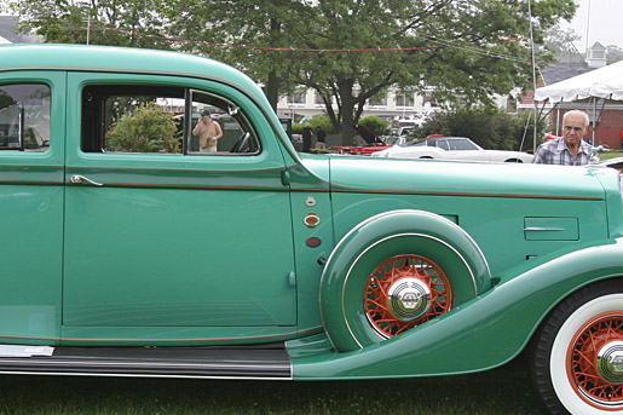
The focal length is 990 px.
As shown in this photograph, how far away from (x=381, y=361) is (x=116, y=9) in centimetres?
1431

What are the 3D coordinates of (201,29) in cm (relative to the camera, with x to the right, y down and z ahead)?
(-366, -587, 3286)

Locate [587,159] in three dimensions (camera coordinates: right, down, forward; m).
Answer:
(2.06, -0.35, 7.79)

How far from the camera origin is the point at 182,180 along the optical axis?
17.5ft

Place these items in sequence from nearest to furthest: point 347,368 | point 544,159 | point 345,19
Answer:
point 347,368
point 544,159
point 345,19

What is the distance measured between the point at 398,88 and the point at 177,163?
3203 cm

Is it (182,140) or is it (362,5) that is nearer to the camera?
(182,140)

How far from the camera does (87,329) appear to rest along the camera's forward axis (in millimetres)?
5280

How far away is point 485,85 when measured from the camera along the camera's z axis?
35494 mm

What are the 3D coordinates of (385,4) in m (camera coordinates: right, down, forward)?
(2.44, -6.86, 34.57)

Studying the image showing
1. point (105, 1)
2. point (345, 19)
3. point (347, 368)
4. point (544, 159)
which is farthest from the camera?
point (345, 19)

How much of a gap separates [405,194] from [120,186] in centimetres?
160

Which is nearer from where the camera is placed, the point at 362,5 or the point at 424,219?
the point at 424,219

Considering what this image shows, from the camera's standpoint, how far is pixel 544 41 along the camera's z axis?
37.4 meters

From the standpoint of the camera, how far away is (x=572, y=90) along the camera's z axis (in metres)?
21.5

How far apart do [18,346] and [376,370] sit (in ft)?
6.30

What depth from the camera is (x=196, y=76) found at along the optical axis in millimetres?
5497

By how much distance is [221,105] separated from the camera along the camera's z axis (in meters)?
5.51

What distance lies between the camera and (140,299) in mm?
5319

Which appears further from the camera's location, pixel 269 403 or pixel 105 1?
pixel 105 1

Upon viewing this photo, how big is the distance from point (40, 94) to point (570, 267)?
2.97m

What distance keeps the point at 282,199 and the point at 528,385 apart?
6.75 feet

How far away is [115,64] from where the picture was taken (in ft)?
17.8
